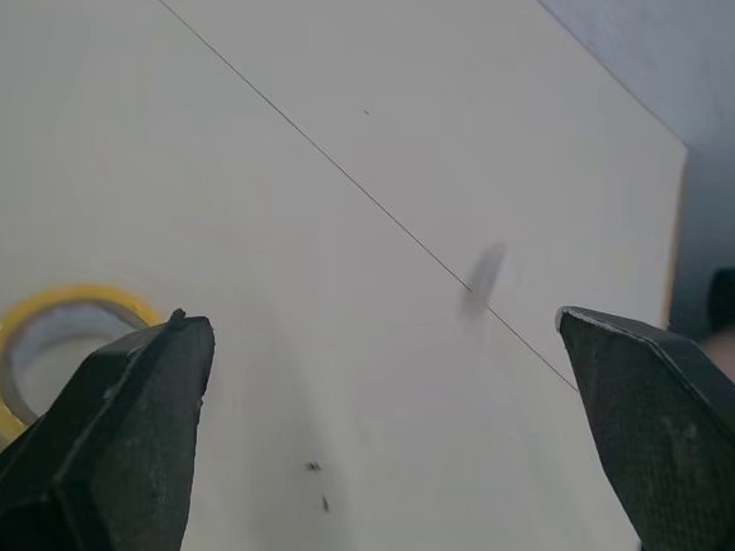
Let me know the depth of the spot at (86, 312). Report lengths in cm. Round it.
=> 15
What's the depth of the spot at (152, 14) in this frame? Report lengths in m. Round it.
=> 0.23
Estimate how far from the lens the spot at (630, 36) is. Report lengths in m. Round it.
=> 0.49
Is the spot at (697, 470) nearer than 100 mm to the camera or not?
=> Yes.
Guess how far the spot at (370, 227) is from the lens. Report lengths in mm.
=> 233
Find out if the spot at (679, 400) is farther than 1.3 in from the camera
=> Yes.
